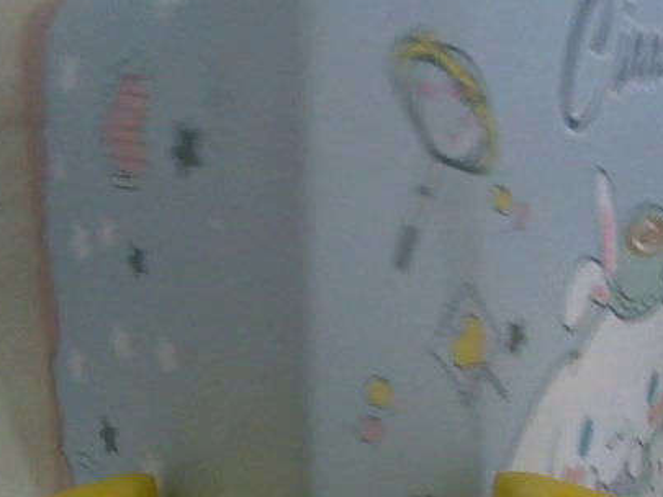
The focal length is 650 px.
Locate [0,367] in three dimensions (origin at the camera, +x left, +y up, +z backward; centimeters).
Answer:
(6.1, -2.2, -11.5)

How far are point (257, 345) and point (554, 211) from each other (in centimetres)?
5.1

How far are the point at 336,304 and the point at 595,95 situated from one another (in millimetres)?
57

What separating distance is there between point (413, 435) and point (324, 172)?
36mm

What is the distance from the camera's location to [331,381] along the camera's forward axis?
0.233ft

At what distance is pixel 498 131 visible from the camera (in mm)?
84

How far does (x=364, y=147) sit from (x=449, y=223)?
0.056 feet

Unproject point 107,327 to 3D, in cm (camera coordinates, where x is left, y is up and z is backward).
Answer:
(3.6, -1.3, -10.2)

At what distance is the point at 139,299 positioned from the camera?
93 millimetres

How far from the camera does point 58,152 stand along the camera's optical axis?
0.360 feet

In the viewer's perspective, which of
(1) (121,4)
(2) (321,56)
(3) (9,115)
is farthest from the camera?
(3) (9,115)

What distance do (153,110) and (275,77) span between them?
0.025 metres

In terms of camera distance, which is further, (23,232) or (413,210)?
(23,232)

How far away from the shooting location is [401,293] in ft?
0.250

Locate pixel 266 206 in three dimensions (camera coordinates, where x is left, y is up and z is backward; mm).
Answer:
(7, 5, -70)

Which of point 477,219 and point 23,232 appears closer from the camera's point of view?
point 477,219

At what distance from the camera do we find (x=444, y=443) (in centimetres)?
8.6

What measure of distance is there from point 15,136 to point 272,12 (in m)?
0.067

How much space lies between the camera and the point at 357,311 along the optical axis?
72mm

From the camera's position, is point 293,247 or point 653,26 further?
point 653,26

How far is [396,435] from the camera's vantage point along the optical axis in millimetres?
79

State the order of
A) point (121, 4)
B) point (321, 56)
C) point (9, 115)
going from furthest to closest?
point (9, 115) > point (121, 4) > point (321, 56)

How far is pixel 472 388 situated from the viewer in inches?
3.49
